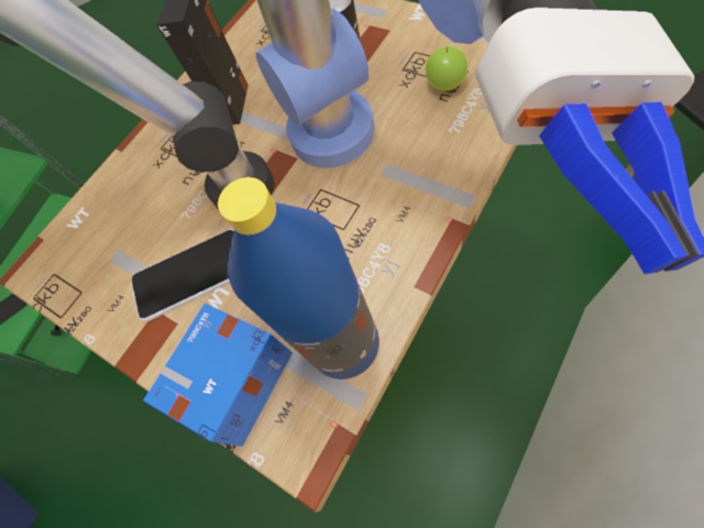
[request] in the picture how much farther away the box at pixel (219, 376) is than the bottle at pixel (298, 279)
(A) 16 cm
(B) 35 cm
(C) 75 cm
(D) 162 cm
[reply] A
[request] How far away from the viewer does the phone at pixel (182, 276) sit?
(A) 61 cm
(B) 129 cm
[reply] A
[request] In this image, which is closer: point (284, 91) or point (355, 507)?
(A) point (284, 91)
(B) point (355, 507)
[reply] A
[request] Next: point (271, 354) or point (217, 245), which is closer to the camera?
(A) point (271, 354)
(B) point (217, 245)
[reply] A
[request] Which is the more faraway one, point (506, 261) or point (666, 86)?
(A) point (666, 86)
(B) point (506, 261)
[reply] B
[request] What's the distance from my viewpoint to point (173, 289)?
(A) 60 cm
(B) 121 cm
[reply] A
